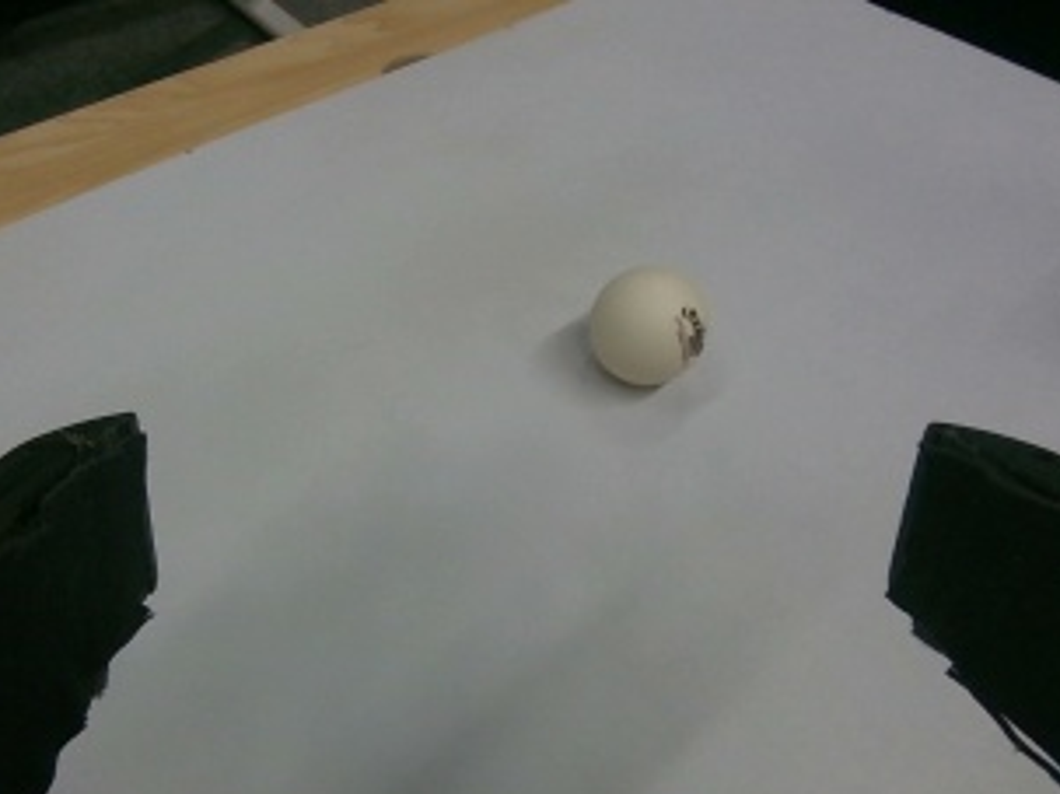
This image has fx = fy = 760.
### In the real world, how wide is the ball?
My estimate is 3.7 centimetres.

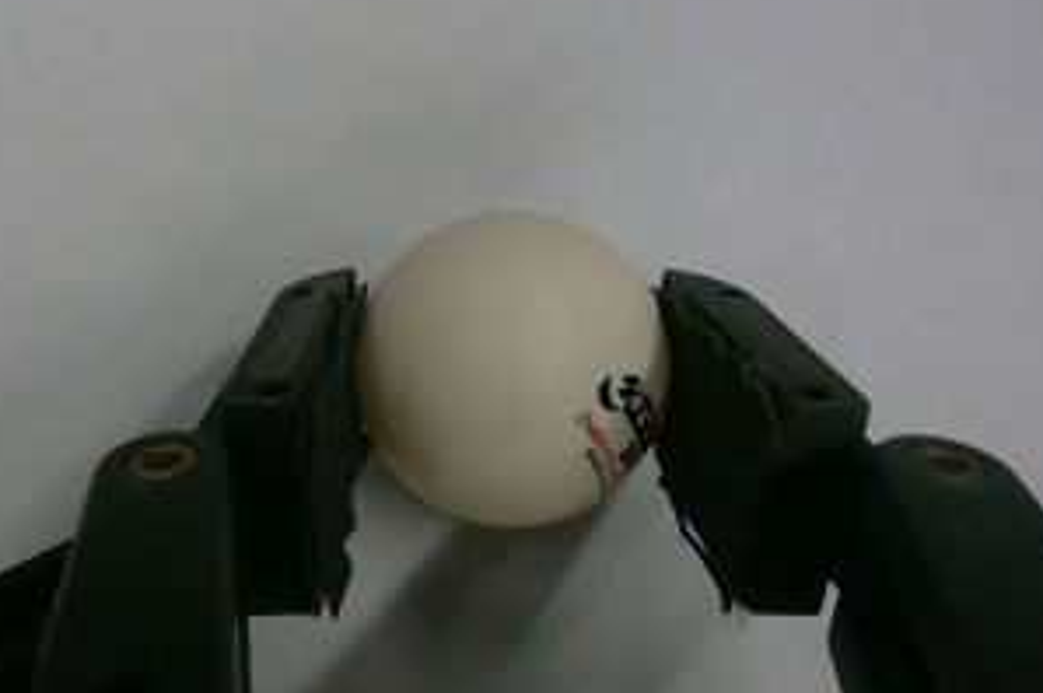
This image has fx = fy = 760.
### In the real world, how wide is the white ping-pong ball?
My estimate is 3.3 centimetres.

